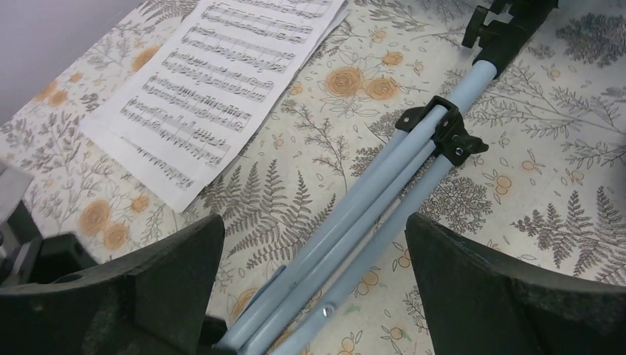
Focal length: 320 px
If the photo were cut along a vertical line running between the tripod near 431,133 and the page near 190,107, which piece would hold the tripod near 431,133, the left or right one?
Right.
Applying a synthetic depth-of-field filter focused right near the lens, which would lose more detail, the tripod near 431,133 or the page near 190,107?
The page.
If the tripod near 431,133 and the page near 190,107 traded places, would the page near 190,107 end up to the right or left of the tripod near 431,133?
Right.
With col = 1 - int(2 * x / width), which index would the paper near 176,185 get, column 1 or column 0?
Column 1.
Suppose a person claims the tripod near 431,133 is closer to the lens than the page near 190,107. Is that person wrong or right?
Right.
